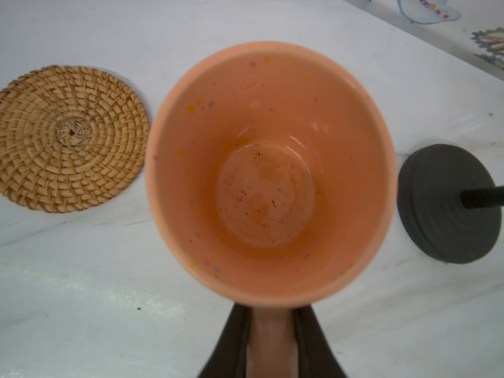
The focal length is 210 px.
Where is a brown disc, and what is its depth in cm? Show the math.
Location: (64, 128)
Endpoints: (50, 212), (74, 66)
Span in the image = √((74 − 50)² + (212 − 66)²) = 148 px
Real span ≈ 10.5 cm
Depth = focal length × real span ÷ span in the image = 210 × 10.5 ÷ 148 = 14.9 cm
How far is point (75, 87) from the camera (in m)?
0.163
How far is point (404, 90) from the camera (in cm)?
23.9
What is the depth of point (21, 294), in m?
0.139
